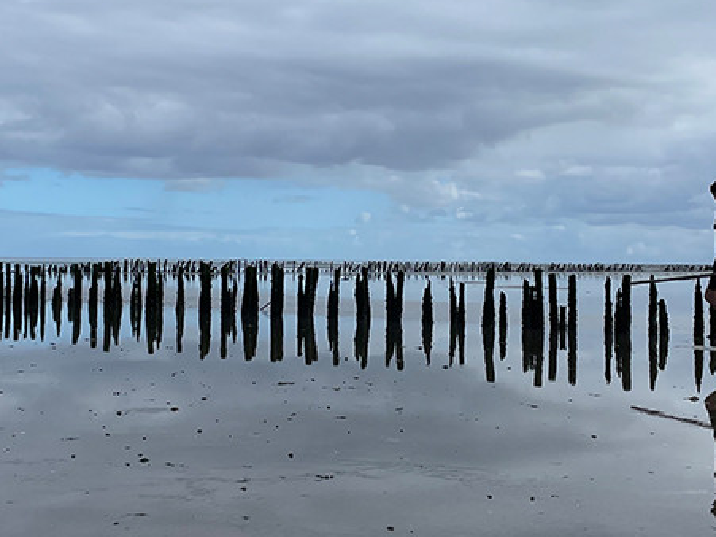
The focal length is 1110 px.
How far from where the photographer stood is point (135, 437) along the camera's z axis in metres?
11.5

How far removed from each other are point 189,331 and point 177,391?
1614 cm

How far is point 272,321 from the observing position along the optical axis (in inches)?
1259

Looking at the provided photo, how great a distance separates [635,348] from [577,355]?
2047 mm

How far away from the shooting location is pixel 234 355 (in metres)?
22.9

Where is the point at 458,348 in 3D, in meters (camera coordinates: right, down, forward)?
(2.26, 1.80, 25.15)

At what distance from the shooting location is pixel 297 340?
88.1ft

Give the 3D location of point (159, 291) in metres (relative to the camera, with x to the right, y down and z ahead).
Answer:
(-5.84, 0.68, 32.85)

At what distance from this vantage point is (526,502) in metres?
8.38

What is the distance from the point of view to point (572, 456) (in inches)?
410

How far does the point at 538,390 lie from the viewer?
1639 cm

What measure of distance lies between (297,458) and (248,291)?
2094 cm

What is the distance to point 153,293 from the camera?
32.8 meters

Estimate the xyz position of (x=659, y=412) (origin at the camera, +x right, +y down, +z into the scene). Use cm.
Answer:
(363, 173, 1344)

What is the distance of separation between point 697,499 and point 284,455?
3863 millimetres

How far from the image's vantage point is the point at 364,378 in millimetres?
17962
